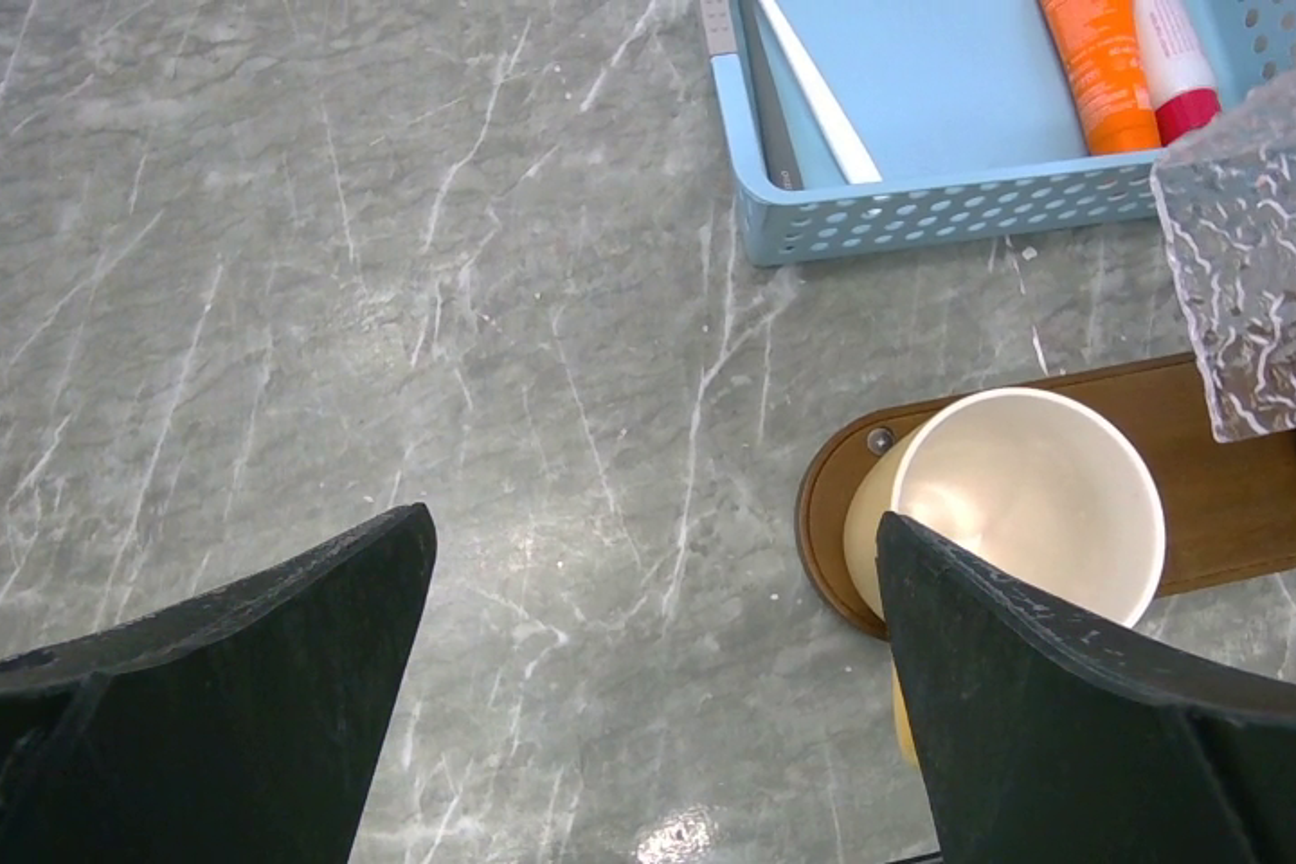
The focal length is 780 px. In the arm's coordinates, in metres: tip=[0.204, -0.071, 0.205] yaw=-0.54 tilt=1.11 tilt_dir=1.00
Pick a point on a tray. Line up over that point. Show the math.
Tray: pixel (1250, 512)
Where the gripper would land: (638, 574)
Gap right in the picture ≈ 0.262 m
Gap up in the picture ≈ 0.029 m
Picture right, in the arm's axes = (cos(yaw), sin(yaw)) = (cos(-0.54), sin(-0.54)) = (0.858, -0.514)
Picture up, in the arm's axes = (-sin(yaw), cos(yaw)) = (0.514, 0.858)
Move = gap right × picture right + gap up × picture up = 0.262 × (0.858, -0.514) + 0.029 × (0.514, 0.858) = (0.240, -0.110) m
Target = tip + move = (0.204, -0.071) + (0.240, -0.110) = (0.444, -0.181) m
Distance to move = √(0.240² + (-0.110)²) = 0.264 m
Lined up before moving (within 0.02 m)? 0.264 ≥ 0.02, so no
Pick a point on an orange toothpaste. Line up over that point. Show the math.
Orange toothpaste: pixel (1116, 126)
Where the gripper would land: (638, 574)
Gap right in the picture ≈ 0.217 m
Gap up in the picture ≈ 0.207 m
Picture right, in the arm's axes = (cos(yaw), sin(yaw)) = (cos(-0.54), sin(-0.54)) = (0.858, -0.514)
Picture up, in the arm's axes = (-sin(yaw), cos(yaw)) = (0.514, 0.858)
Move = gap right × picture right + gap up × picture up = 0.217 × (0.858, -0.514) + 0.207 × (0.514, 0.858) = (0.293, 0.066) m
Target = tip + move = (0.204, -0.071) + (0.293, 0.066) = (0.497, -0.005) m
Distance to move = √(0.293² + 0.066²) = 0.300 m
Lined up before moving (within 0.02 m)? 0.300 ≥ 0.02, so no
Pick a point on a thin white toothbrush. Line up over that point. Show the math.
Thin white toothbrush: pixel (852, 157)
Where the gripper would land: (638, 574)
Gap right in the picture ≈ 0.096 m
Gap up in the picture ≈ 0.196 m
Picture right, in the arm's axes = (cos(yaw), sin(yaw)) = (cos(-0.54), sin(-0.54)) = (0.858, -0.514)
Picture up, in the arm's axes = (-sin(yaw), cos(yaw)) = (0.514, 0.858)
Move = gap right × picture right + gap up × picture up = 0.096 × (0.858, -0.514) + 0.196 × (0.514, 0.858) = (0.183, 0.119) m
Target = tip + move = (0.204, -0.071) + (0.183, 0.119) = (0.387, 0.048) m
Distance to move = √(0.183² + 0.119²) = 0.218 m
Lined up before moving (within 0.02 m)? 0.218 ≥ 0.02, so no
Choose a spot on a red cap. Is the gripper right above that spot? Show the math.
Red cap: pixel (1197, 99)
Where the gripper would land: (638, 574)
Gap right in the picture ≈ 0.255 m
Gap up in the picture ≈ 0.220 m
Picture right, in the arm's axes = (cos(yaw), sin(yaw)) = (cos(-0.54), sin(-0.54)) = (0.858, -0.514)
Picture up, in the arm's axes = (-sin(yaw), cos(yaw)) = (0.514, 0.858)
Move = gap right × picture right + gap up × picture up = 0.255 × (0.858, -0.514) + 0.220 × (0.514, 0.858) = (0.332, 0.058) m
Target = tip + move = (0.204, -0.071) + (0.332, 0.058) = (0.536, -0.013) m
Distance to move = √(0.332² + 0.058²) = 0.337 m
Lined up (within 0.02 m)? 0.337 ≥ 0.02, so no
